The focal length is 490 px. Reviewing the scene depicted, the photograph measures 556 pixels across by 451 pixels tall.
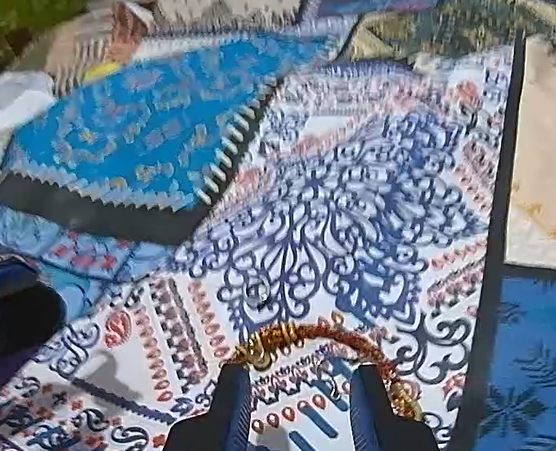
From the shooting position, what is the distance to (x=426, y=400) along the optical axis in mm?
134

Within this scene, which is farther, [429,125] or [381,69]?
[381,69]

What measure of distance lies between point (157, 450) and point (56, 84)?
101.8 cm

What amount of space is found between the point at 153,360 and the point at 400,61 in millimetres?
266

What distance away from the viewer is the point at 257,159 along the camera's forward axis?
0.298 meters

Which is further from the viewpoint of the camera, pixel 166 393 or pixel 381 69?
pixel 381 69

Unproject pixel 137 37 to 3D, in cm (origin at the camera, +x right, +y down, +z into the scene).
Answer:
(-30.9, -41.4, 99.9)

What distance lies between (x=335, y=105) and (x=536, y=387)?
0.731ft

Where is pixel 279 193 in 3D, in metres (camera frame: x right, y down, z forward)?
(0.001, -0.013, 0.206)

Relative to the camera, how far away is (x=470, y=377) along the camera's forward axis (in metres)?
0.135

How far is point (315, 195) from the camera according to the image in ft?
0.651

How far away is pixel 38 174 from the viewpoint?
33.0 centimetres

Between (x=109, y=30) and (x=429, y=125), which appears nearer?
(x=429, y=125)

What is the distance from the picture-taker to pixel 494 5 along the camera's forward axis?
16.11 inches

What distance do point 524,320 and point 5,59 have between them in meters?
1.707

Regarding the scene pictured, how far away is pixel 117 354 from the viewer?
0.175 metres

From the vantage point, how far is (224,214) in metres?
0.271

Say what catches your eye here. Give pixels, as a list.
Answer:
- bangle [309, 339]
